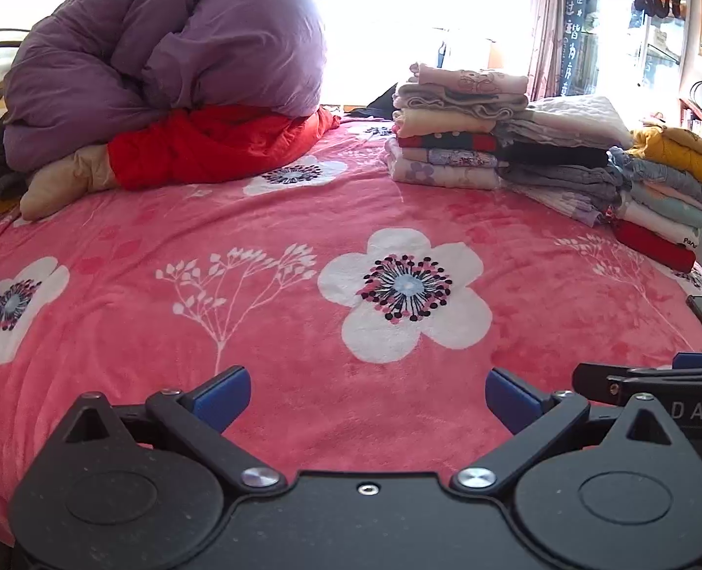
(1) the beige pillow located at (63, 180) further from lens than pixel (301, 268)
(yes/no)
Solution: Yes
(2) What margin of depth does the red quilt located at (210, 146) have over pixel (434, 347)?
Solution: Approx. 26.8 centimetres
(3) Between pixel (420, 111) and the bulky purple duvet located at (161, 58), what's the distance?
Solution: Approx. 52.2 centimetres
